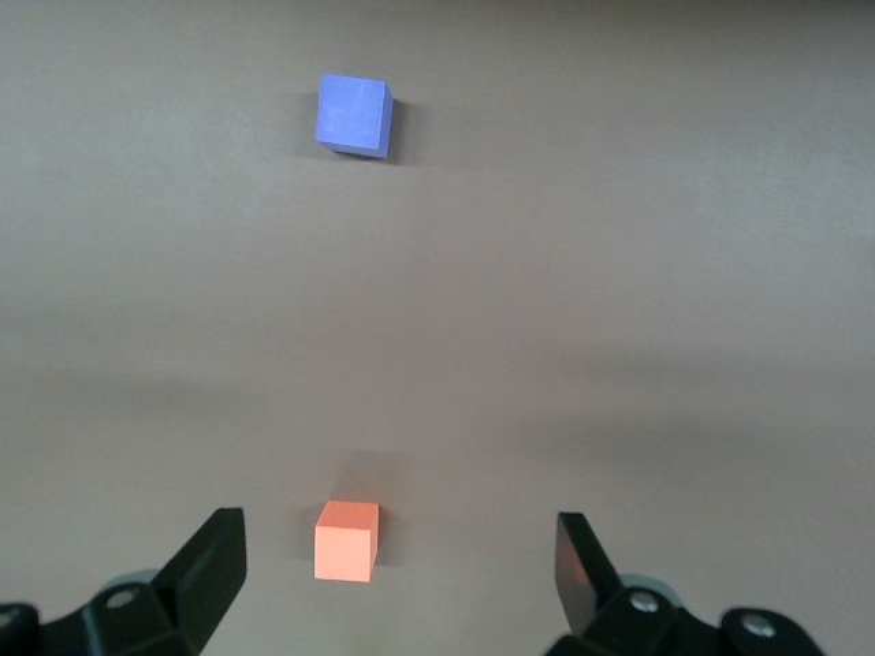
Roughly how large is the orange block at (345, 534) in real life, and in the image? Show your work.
Actual size ≈ 8.3 cm
Edge pixels: (343, 580), (348, 502)
Size in the image = √((348 - 343)² + (580 - 502)²) = 78 px
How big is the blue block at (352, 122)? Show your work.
Actual size ≈ 6.6 cm
Edge pixels: (349, 152), (359, 77)
Size in the image = √((359 - 349)² + (152 - 77)²) = 76 px
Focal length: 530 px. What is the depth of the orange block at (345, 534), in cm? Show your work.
Depth = focal length · actual size / size in the image = 530 · 8.3 / 78 = 56.4 cm
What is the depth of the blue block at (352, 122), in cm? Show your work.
Depth = focal length · actual size / size in the image = 530 · 6.6 / 76 = 46.0 cm
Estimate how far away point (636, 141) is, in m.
0.541
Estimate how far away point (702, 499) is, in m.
0.614
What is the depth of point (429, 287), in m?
0.574
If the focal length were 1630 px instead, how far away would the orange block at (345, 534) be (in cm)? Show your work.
Depth = focal length · actual size / size in the image = 1630 · 8.3 / 78 = 173.4 cm
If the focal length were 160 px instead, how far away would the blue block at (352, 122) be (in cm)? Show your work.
Depth = focal length · actual size / size in the image = 160 · 6.6 / 76 = 13.9 cm
